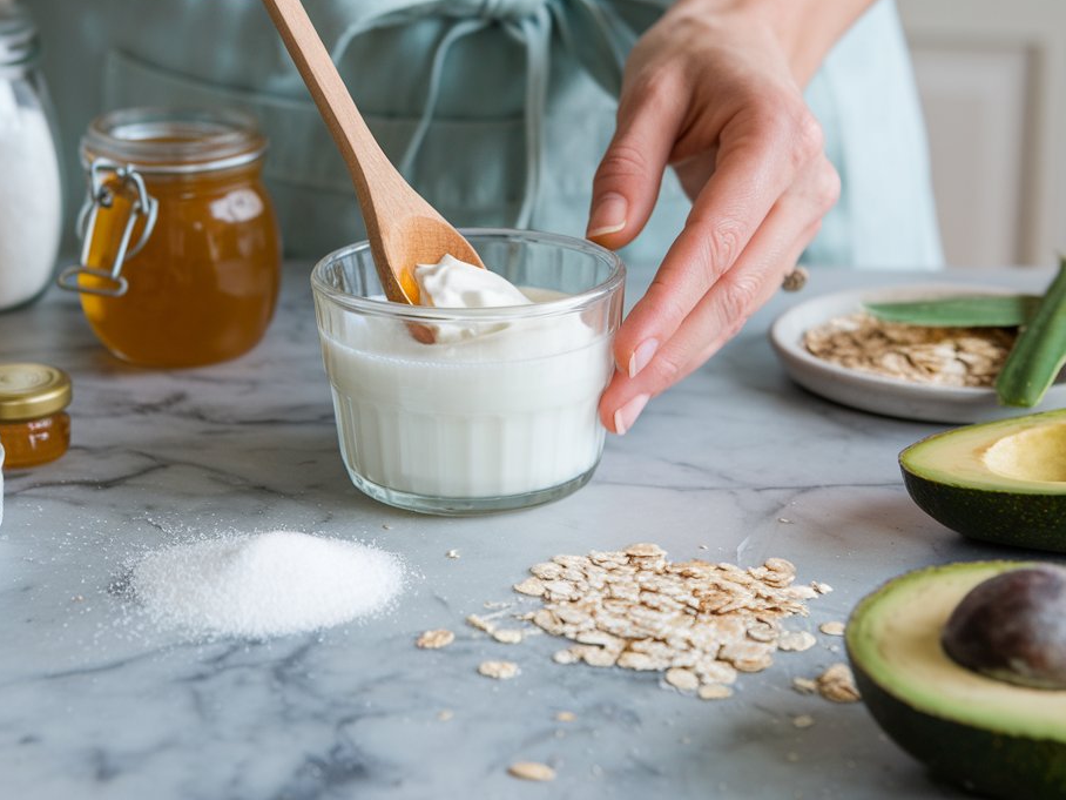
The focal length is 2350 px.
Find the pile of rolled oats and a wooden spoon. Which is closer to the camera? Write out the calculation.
Pile of rolled oats: at (661, 619), depth ≈ 65.1 cm
Wooden spoon: at (365, 160), depth ≈ 74.7 cm
Depths: 65.1 < 74.7
Answer: pile of rolled oats
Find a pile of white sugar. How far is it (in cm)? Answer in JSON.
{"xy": [263, 585], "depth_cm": 66.6}
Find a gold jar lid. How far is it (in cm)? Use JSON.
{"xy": [15, 391], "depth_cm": 74.6}
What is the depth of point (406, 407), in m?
0.709
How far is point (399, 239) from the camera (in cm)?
74.5
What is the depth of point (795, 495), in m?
0.729
